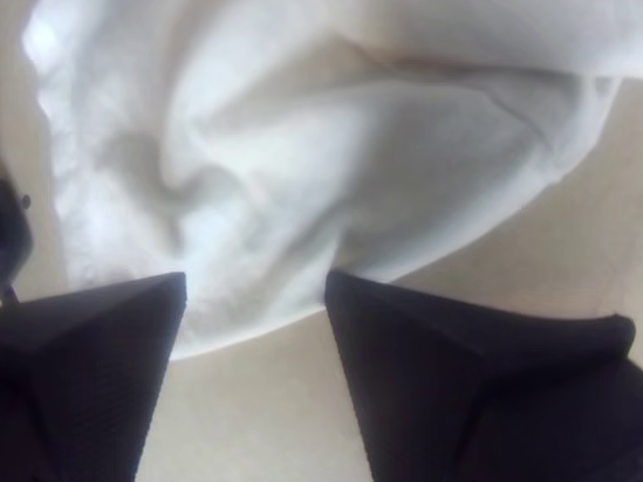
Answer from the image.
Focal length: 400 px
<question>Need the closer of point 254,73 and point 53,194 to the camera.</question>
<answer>point 254,73</answer>
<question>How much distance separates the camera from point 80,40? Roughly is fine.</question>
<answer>about 5 inches</answer>
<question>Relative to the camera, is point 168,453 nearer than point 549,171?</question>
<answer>no</answer>
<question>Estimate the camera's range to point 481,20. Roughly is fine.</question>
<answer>about 4 inches</answer>
